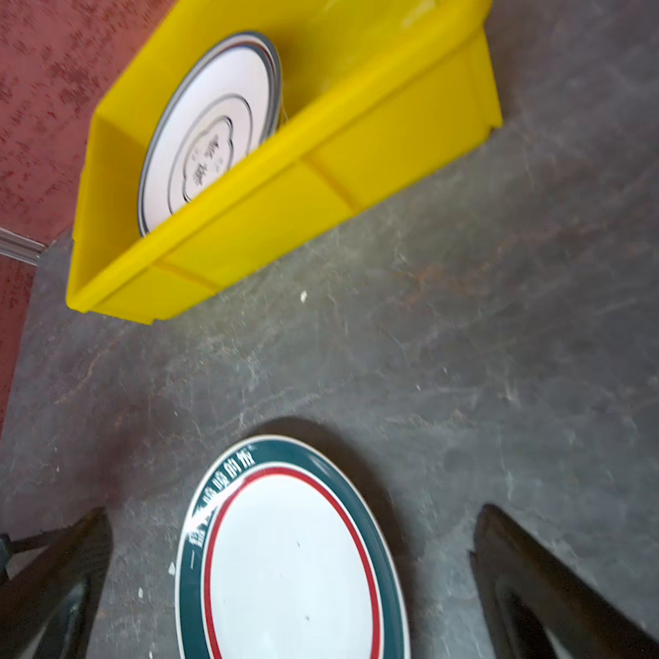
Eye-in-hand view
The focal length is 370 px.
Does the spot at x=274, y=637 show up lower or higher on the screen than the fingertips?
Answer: The spot at x=274, y=637 is lower in the image.
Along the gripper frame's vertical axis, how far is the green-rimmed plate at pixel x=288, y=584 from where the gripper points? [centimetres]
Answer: It's 16.0 centimetres down in the gripper's frame.
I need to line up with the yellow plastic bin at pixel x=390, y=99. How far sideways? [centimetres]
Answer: Probably 5.0 centimetres right.
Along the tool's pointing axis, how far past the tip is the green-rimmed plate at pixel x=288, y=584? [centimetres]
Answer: Looks like 8.0 centimetres.
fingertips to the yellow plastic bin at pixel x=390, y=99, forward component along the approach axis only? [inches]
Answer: 5.9 inches ahead.
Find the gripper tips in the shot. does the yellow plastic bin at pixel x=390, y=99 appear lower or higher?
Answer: The yellow plastic bin at pixel x=390, y=99 is higher in the shot.
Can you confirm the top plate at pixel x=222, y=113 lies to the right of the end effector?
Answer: no
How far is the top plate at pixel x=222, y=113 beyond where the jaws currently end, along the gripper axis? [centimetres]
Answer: I'd say 32.6 centimetres.
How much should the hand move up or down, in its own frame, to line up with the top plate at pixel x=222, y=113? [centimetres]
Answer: It's 9.8 centimetres up in the gripper's frame.
